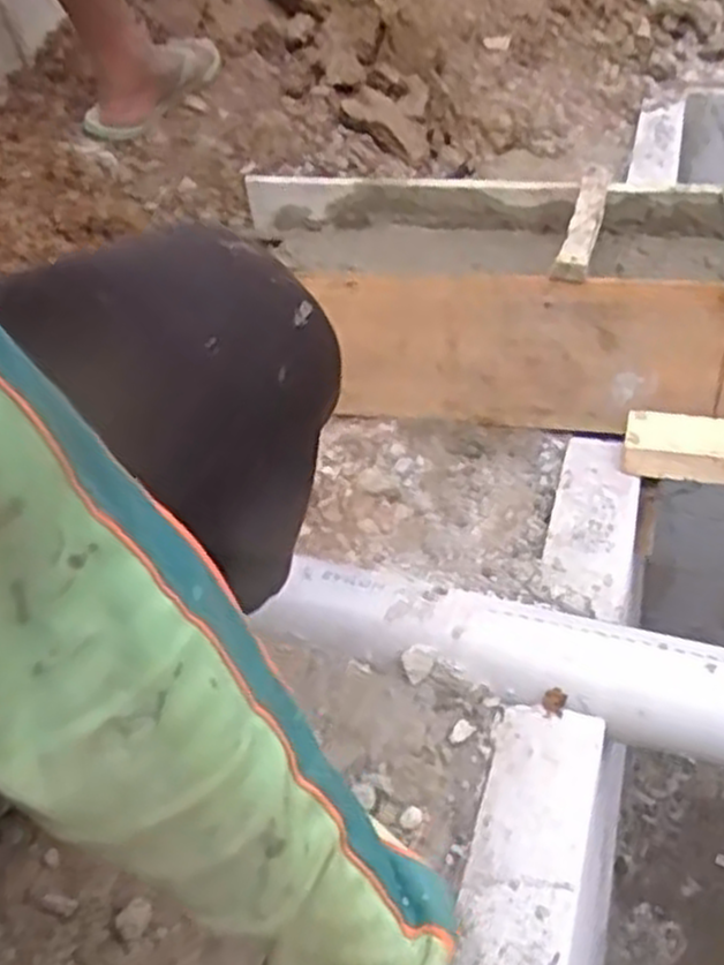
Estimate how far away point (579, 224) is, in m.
0.910
